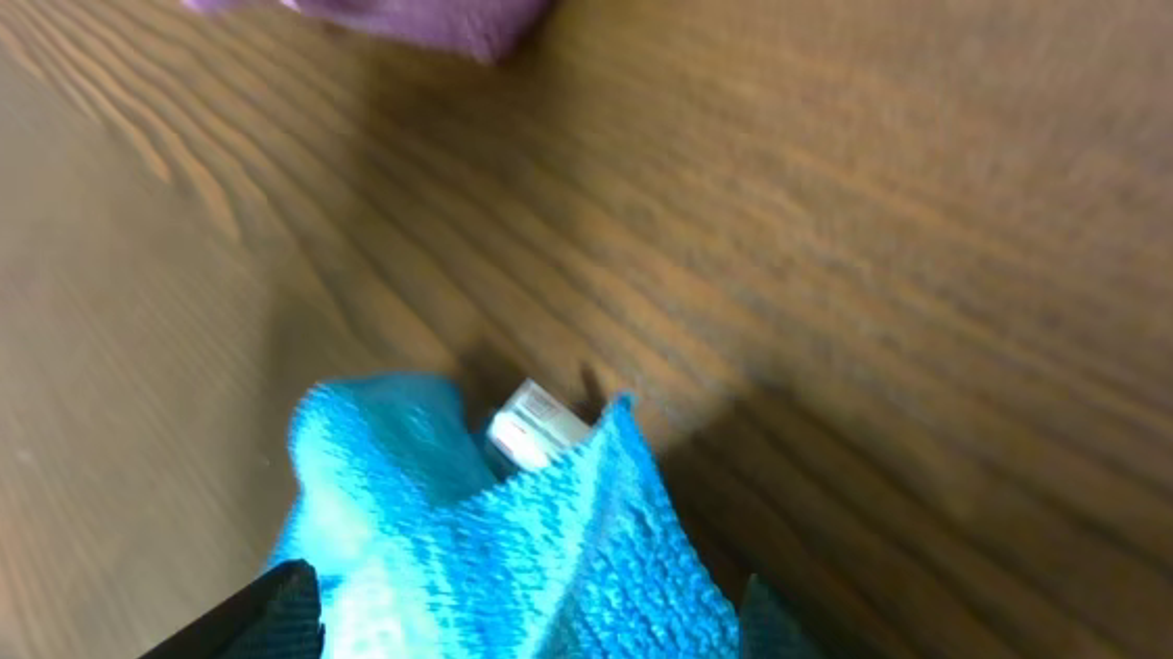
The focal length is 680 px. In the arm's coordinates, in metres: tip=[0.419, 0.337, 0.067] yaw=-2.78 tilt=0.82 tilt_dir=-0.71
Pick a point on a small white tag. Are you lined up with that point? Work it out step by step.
Small white tag: pixel (537, 428)
Spot straight below the gripper: (610, 606)
Offset right in the picture ≈ -0.029 m
Offset up in the picture ≈ 0.040 m
Picture right, in the arm's axes = (cos(yaw), sin(yaw)) = (cos(-2.78), sin(-2.78)) = (-0.935, -0.354)
Picture up, in the arm's axes = (-sin(yaw), cos(yaw)) = (0.354, -0.935)
Move = offset right × picture right + offset up × picture up = -0.029 × (-0.935, -0.354) + 0.040 × (0.354, -0.935) = (0.041, -0.027) m
New position = tip + move = (0.419, 0.337) + (0.041, -0.027) = (0.460, 0.310) m
Distance to move = √(0.041² + (-0.027)²) = 0.049 m
Lined up (within 0.02 m)? 0.049 ≥ 0.02, so no
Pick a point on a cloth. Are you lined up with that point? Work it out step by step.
Cloth: pixel (531, 622)
Spot straight below the gripper: (610, 606)
Offset right in the picture ≈ -0.016 m
Offset up in the picture ≈ -0.003 m
Picture right, in the arm's axes = (cos(yaw), sin(yaw)) = (cos(-2.78), sin(-2.78)) = (-0.935, -0.354)
Picture up, in the arm's axes = (-sin(yaw), cos(yaw)) = (0.354, -0.935)
Move = offset right × picture right + offset up × picture up = -0.016 × (-0.935, -0.354) + (-0.003) × (0.354, -0.935) = (0.014, 0.008) m
New position = tip + move = (0.419, 0.337) + (0.014, 0.008) = (0.433, 0.345) m
Distance to move = √(0.014² + 0.008²) = 0.016 m
Lined up (within 0.02 m)? 0.016 < 0.02, so yes
